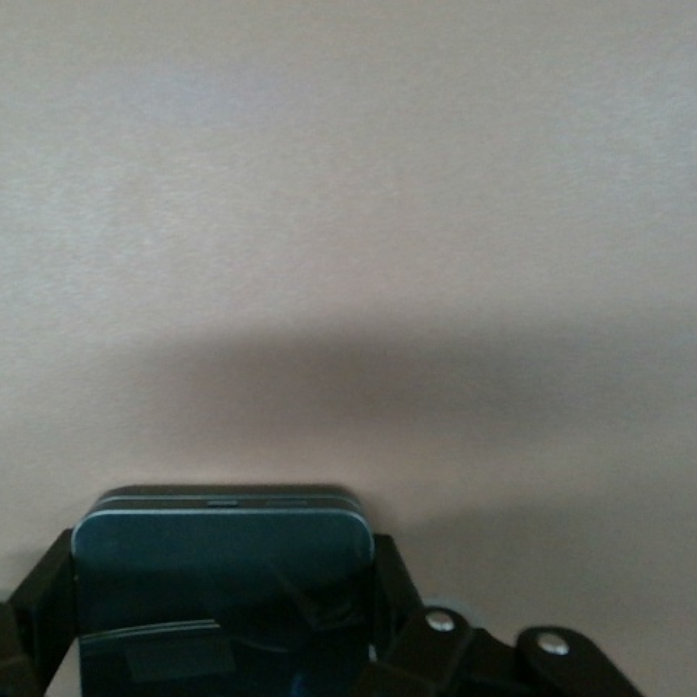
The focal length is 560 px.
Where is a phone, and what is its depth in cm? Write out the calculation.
Position in the image: (218, 591)
Edge pixels: (77, 590), (369, 590)
Span in the image = 369 - 77 = 292 px
Real span ≈ 6.9 cm
Depth = focal length · real span / span in the image = 560 · 6.9 / 292 = 13.2 cm
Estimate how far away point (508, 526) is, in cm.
14.7
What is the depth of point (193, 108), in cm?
14.0
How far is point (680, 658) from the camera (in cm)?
14.8
